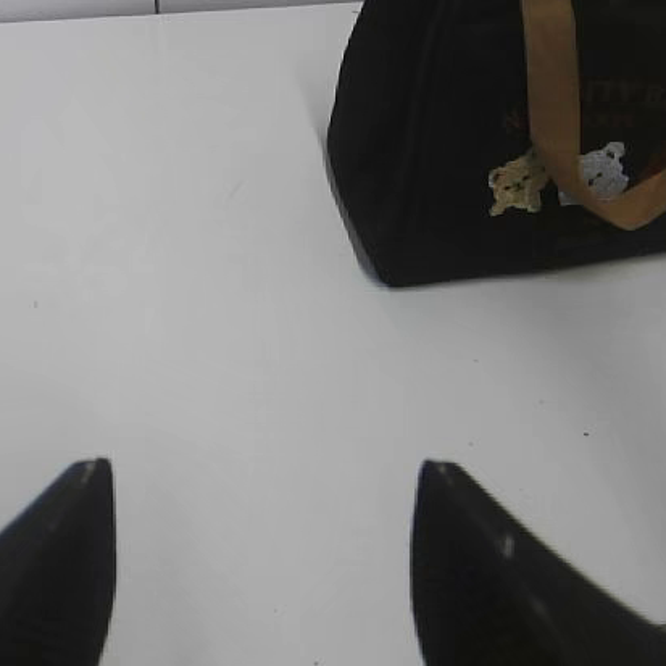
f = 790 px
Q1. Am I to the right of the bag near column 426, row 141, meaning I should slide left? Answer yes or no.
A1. No

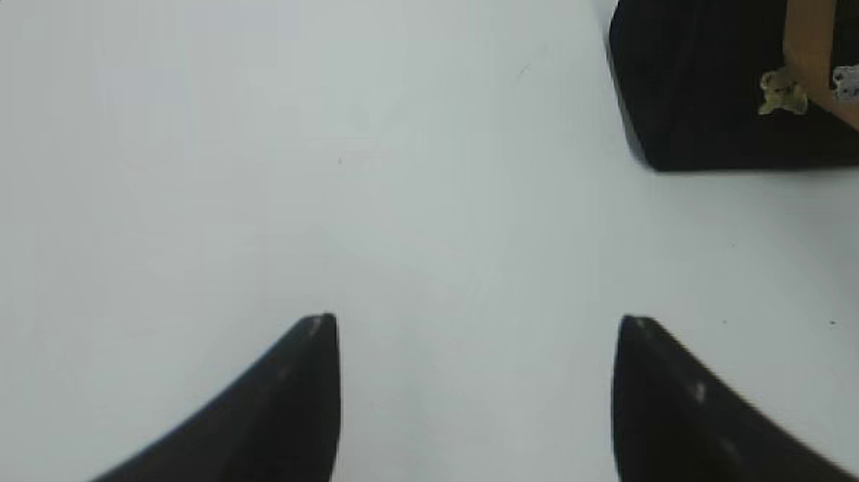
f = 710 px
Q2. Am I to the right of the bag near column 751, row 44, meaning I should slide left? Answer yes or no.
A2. No

